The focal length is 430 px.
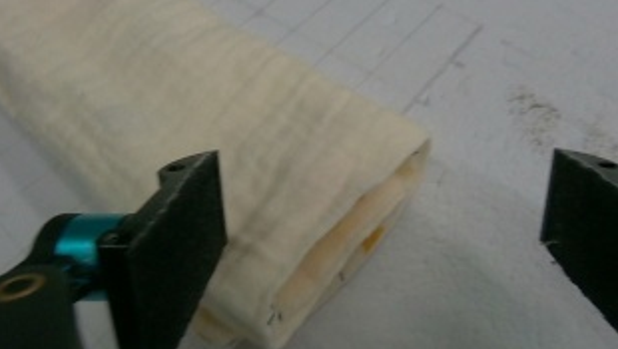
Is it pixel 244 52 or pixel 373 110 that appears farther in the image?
pixel 244 52

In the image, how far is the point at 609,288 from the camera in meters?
0.076

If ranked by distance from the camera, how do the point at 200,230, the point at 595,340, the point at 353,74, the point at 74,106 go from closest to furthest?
1. the point at 200,230
2. the point at 595,340
3. the point at 74,106
4. the point at 353,74

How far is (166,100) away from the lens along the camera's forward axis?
126mm

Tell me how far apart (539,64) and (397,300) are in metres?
0.105

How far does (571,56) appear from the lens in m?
0.156

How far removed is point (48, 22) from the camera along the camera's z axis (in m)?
0.155

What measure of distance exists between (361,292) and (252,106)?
0.190ft

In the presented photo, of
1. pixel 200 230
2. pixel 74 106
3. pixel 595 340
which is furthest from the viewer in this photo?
pixel 74 106

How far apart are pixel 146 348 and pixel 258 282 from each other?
0.024 metres

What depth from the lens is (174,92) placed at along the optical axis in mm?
130

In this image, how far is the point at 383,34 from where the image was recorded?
169 millimetres

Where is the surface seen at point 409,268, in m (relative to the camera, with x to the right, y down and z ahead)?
(0.029, 0.026, 0.121)

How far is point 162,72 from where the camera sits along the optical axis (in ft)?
0.453

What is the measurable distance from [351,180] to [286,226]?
0.017m

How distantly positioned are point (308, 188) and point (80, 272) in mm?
44

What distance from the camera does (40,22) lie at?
0.510 feet

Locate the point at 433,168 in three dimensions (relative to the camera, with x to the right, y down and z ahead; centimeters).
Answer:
(4.0, -0.2, 13.6)

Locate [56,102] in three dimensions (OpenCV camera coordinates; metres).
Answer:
(-0.079, -0.023, 0.140)

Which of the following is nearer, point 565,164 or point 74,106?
point 565,164

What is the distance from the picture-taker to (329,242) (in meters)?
0.090

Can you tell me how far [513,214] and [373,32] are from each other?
89 mm

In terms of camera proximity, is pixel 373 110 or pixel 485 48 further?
pixel 485 48
